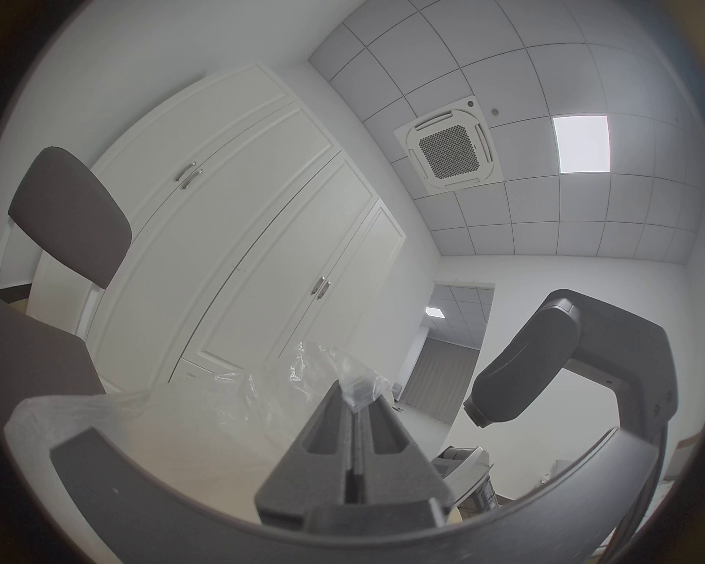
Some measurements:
How far does the camera sit from the surface at (219, 222)?
=> 655 millimeters
Give the depth of the surface at (496, 176) relative to the camera.
=> 1486 millimeters
please estimate depth for the surface at (420, 167)
=> 1909 millimeters
